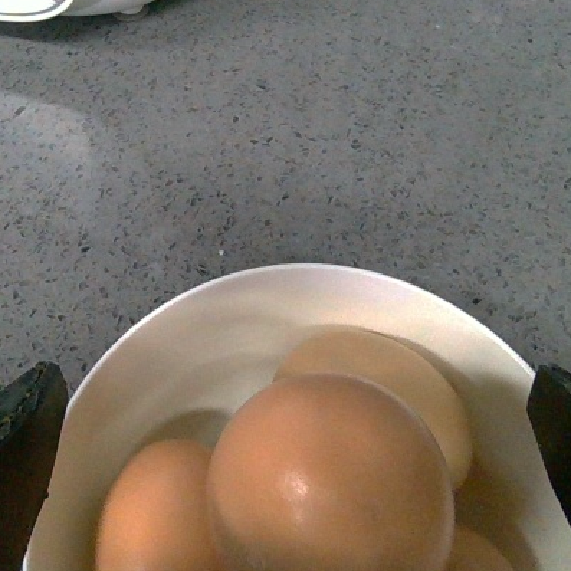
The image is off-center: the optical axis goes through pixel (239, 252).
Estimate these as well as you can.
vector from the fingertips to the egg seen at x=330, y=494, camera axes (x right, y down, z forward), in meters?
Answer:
(0.006, 0.015, -0.013)
